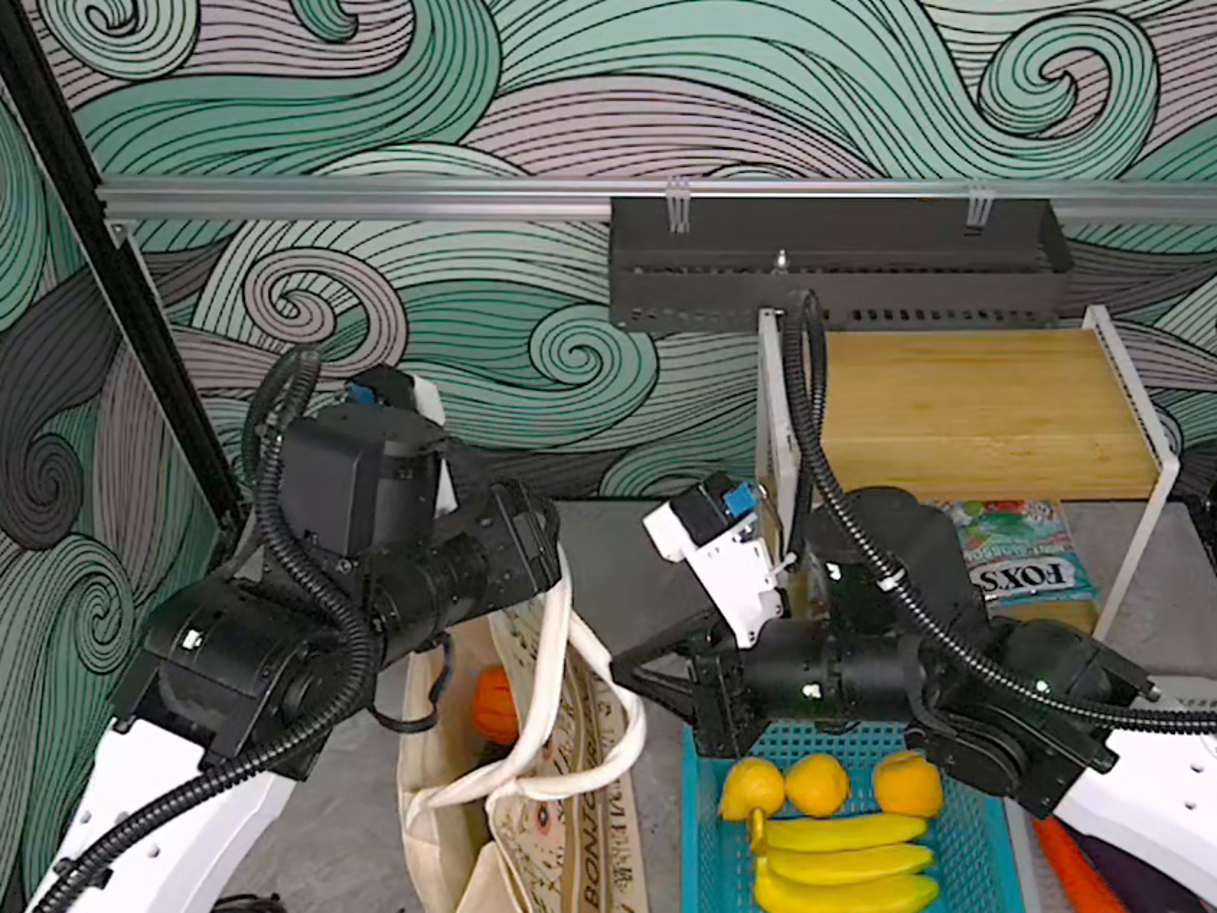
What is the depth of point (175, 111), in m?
0.92
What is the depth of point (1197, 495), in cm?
126.8
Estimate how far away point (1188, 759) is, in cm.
46.3
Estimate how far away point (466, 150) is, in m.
0.95
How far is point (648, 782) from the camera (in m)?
1.00
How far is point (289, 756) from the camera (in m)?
0.40
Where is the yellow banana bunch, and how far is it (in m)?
(845, 870), 0.899 m
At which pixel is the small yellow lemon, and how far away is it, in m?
(756, 782), 0.946 m
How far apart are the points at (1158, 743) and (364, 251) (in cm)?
86.8
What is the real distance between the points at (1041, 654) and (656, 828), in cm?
54.5
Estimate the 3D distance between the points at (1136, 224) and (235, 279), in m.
0.89
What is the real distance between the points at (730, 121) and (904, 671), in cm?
60.9
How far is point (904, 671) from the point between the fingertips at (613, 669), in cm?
19.3
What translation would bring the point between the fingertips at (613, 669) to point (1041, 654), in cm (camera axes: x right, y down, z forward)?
21.1, -1.9, -15.2
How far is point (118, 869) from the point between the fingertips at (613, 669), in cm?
30.7
